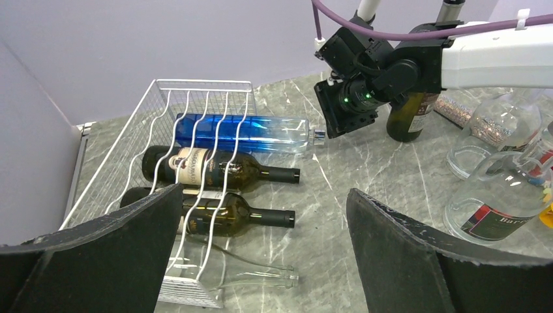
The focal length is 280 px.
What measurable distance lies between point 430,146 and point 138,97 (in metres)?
0.701

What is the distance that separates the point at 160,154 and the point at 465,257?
0.528 m

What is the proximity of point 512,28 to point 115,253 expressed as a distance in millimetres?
370

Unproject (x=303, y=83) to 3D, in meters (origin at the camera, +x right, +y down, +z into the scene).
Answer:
(0.076, -0.203, 0.766)

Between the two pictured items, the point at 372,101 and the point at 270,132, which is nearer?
the point at 372,101

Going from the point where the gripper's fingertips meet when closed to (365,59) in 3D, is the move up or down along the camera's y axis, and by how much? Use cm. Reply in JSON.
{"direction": "up", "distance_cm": 14.5}

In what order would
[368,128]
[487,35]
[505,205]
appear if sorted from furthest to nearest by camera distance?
[368,128] → [505,205] → [487,35]

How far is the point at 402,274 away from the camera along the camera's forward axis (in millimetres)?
91

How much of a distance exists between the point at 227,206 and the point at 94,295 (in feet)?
1.299

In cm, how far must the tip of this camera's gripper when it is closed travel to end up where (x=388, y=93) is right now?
27.2

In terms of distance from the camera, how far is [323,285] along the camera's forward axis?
0.440 metres

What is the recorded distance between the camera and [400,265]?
9.3 centimetres

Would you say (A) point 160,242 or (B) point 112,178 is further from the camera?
(B) point 112,178

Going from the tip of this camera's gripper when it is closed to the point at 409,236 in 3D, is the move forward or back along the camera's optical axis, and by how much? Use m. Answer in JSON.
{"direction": "back", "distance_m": 0.061}

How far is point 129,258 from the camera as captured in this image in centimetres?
8.8

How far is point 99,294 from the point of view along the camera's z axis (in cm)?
7.2

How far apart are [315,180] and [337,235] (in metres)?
0.120

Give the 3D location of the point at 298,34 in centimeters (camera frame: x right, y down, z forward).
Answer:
(5.6, -30.7, 69.8)

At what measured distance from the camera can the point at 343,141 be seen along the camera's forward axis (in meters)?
0.626

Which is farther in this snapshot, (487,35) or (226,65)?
(226,65)

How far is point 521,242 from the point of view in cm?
46.2

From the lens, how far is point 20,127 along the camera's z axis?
532mm

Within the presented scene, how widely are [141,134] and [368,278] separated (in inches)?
26.80

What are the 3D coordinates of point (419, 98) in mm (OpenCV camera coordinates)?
(269, -111, 522)

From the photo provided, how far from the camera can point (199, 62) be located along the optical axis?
2.243 feet

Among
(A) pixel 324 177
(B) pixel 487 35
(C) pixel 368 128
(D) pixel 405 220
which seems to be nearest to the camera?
(D) pixel 405 220

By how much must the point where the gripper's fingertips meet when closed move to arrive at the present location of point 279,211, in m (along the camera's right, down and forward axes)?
(0.012, 0.070, 0.317)
